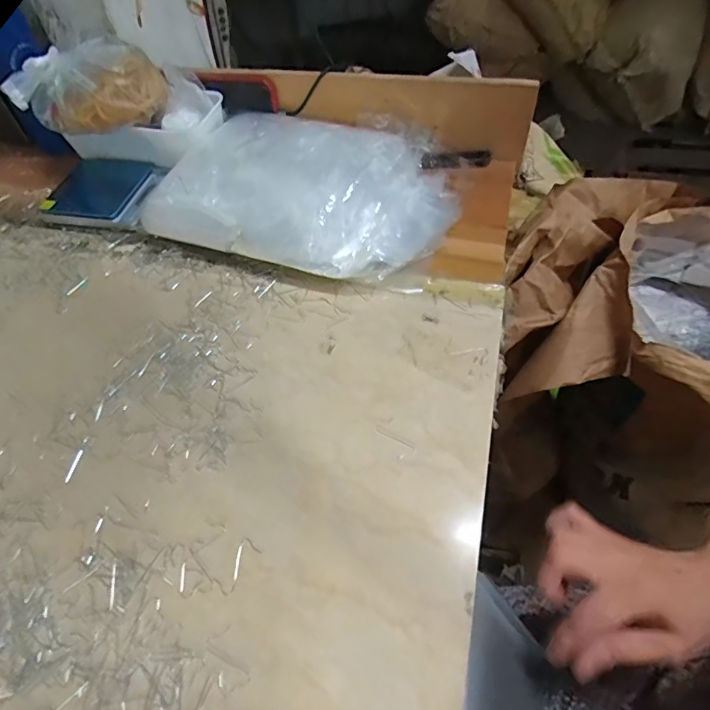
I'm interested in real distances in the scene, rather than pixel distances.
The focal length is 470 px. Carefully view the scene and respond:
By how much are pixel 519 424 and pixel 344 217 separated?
0.49m

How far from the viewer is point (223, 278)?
0.47 meters

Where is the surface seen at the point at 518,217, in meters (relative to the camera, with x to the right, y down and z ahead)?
(0.227, -0.191, 0.662)

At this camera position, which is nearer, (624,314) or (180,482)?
(180,482)

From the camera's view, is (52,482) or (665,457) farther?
(665,457)

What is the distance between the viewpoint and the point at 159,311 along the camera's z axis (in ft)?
1.45

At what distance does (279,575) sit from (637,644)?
22.4cm

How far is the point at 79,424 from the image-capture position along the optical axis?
379 mm

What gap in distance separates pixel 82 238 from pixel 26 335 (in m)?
0.13

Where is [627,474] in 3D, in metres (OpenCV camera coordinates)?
(0.372, 0.163, 0.654)

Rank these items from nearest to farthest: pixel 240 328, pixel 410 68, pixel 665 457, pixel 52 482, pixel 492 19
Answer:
pixel 52 482 < pixel 240 328 < pixel 665 457 < pixel 492 19 < pixel 410 68

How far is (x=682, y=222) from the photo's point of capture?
589mm

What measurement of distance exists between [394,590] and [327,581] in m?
0.04

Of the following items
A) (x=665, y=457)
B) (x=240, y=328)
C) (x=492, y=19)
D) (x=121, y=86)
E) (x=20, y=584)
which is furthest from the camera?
(x=492, y=19)

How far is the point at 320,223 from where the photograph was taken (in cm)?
43.7

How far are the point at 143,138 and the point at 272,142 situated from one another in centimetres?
16.7

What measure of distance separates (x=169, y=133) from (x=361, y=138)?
0.21 metres

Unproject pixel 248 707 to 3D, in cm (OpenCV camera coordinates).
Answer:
(-6.0, 20.0, 26.6)

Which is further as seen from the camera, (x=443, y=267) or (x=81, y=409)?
(x=443, y=267)

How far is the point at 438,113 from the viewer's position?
20.77 inches

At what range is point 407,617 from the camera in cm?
29.0

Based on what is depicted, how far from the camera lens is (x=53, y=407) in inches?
15.37

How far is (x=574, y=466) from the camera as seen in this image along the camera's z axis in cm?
77.7
